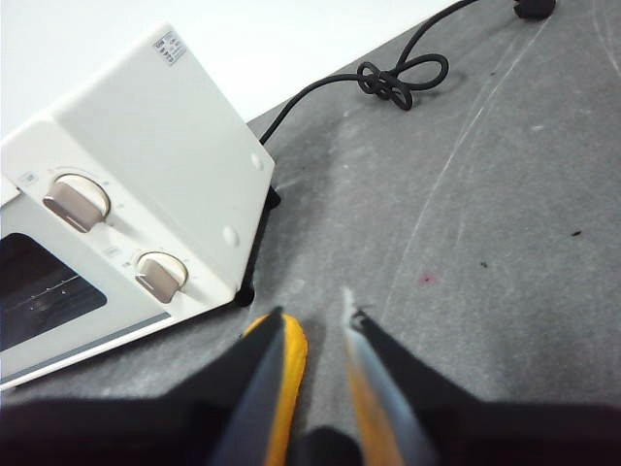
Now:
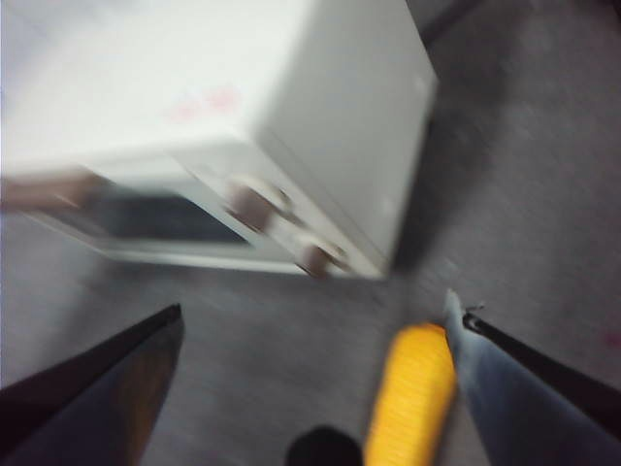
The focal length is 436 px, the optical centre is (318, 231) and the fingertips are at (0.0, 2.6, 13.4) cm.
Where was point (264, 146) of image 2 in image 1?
[68, 128]
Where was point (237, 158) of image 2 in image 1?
[50, 151]
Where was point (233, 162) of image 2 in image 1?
[48, 159]
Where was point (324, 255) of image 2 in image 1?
[169, 278]
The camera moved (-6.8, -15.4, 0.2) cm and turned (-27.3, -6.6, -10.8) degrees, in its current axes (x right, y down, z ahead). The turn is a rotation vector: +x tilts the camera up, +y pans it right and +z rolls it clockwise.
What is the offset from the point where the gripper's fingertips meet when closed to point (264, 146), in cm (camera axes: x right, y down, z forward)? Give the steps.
Same point in image 1: (68, 128)
Lens distortion: small
Without the rotation = (68, 128) rotated by (27.3, 6.6, 10.8) degrees = (119, -183)
Shift in y = -183 - 146 = -329 px
Pixels from centre = -183 - 231 = -414 px
Depth = (focal length * move down - pixels from centre * move ahead) / shift = (436 * (-15.4) - (-414) * 0.2) / (-329) = (-6714.4 - (-82.8)) / (-329) = -6631.6 / (-329) = 20.2 cm
Right of the camera = (x - centre x) * depth / focal length = (264 - 318) * 20.2 / 436 = -2.5 cm
Down from the camera = (y - centre y) * depth / focal length = (146 - 231) * 20.2 / 436 = -3.9 cm
From the fingertips = (right, down, depth) - fingertips = (-2.5, -3.9, 20.2) - (0.0, 2.6, 13.4) = (-2.5, -6.5, 6.8) cm
Is that point where the fingertips would close? no
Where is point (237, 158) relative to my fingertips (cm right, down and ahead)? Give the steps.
Same point in image 1: (50, 151)
Lens distortion: small
Without the rotation = (50, 151) rotated by (27.3, 6.6, 10.8) degrees = (100, -150)
Shift in y = -150 - 158 = -308 px
Pixels from centre = -150 - 231 = -381 px
Depth = (focal length * move down - pixels from centre * move ahead) / shift = (436 * (-15.4) - (-381) * 0.2) / (-308) = (-6714.4 - (-76.2)) / (-308) = -6638.2 / (-308) = 21.6 cm
Right of the camera = (x - centre x) * depth / focal length = (237 - 318) * 21.6 / 436 = -4.0 cm
Down from the camera = (y - centre y) * depth / focal length = (158 - 231) * 21.6 / 436 = -3.6 cm
From the fingertips = (right, down, depth) - fingertips = (-4.0, -3.6, 21.6) - (0.0, 2.6, 13.4) = (-4.0, -6.2, 8.2) cm
Is that point where the fingertips would close? no
